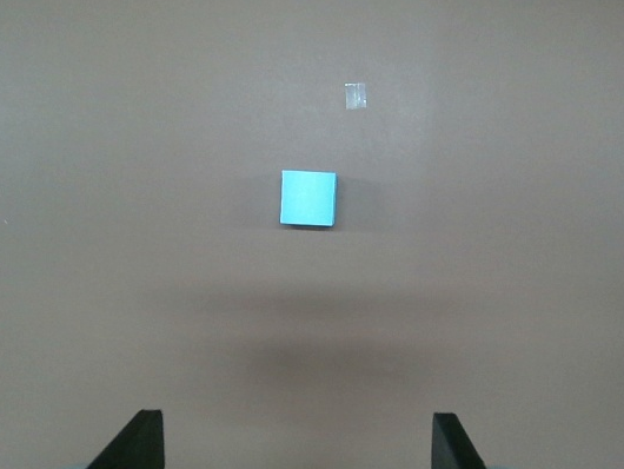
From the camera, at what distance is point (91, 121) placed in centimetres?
58.0

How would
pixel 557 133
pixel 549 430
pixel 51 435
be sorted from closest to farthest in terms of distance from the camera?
pixel 557 133
pixel 549 430
pixel 51 435

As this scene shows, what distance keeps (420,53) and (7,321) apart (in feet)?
2.075

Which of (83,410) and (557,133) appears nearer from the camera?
(557,133)

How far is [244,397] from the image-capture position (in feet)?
1.979

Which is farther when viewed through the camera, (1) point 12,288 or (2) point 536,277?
(1) point 12,288

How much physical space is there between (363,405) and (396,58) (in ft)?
1.450

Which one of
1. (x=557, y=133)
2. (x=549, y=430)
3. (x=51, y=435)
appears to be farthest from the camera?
(x=51, y=435)

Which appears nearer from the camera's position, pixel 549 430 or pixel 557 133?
pixel 557 133

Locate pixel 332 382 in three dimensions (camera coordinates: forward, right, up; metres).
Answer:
(0.594, 0.027, -0.195)

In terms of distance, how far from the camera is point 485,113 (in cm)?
54.9

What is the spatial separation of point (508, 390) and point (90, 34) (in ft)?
2.269

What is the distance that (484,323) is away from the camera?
574 mm

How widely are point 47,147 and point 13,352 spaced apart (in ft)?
0.910

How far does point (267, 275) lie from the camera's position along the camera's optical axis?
58.6 centimetres

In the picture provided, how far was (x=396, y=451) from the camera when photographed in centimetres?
59.8

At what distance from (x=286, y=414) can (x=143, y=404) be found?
0.194m

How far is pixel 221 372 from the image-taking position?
0.602m

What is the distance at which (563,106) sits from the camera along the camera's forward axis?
543mm

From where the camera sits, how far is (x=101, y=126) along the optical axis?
57.9cm

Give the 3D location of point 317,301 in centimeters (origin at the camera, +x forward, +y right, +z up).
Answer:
(58.5, 0.7, -8.6)

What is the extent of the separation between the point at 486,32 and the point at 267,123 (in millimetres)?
283

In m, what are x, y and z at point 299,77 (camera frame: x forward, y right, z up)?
(0.559, -0.014, 0.190)
